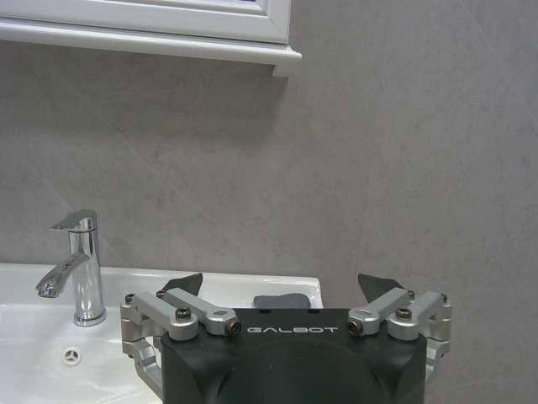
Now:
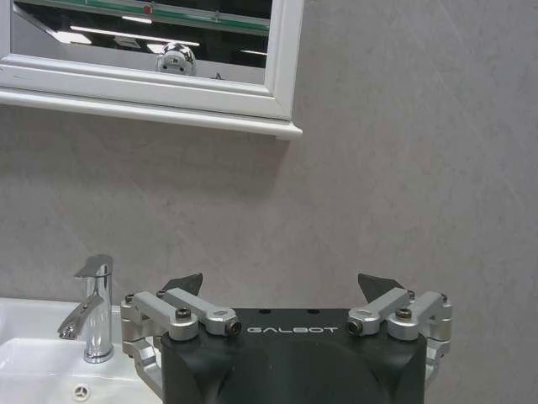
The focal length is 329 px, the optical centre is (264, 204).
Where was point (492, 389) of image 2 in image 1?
[510, 343]
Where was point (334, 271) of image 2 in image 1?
[342, 223]
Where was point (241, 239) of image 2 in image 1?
[239, 190]
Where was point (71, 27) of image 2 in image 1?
out of view
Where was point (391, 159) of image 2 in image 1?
[402, 95]
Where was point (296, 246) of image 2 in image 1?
[299, 196]
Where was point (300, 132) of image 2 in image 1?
[299, 57]
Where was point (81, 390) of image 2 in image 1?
[72, 353]
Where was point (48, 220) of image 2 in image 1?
[25, 177]
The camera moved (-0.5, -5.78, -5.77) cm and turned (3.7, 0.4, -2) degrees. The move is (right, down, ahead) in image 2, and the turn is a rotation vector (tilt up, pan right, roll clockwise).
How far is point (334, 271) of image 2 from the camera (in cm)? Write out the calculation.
Same point in image 1: (342, 223)
Lens distortion: small
With the camera's turn undone = (342, 223) rotated by (-3.7, -0.4, 2) degrees = (339, 247)
Shift in y = 247 − 271 = -24 px
Pixels from centre = 247 − 204 = 43 px
Depth = (focal length × move down − pixels from centre × move ahead) ÷ shift = (329 × (-5.78) − 43 × (-5.77)) ÷ (-24) = (-1901.62 − (-248.11)) ÷ (-24) = -1653.51 ÷ (-24) = 68.9 cm
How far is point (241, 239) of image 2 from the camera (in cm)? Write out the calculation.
Same point in image 1: (239, 190)
Lens distortion: small
With the camera's turn undone = (239, 190) rotated by (-3.7, -0.4, 2) degrees = (237, 210)
Shift in y = 210 − 239 = -29 px
Pixels from centre = 210 − 204 = 6 px
Depth = (focal length × move down − pixels from centre × move ahead) ÷ shift = (329 × (-5.78) − 6 × (-5.77)) ÷ (-29) = (-1901.62 − (-34.62)) ÷ (-29) = -1867 ÷ (-29) = 64.4 cm
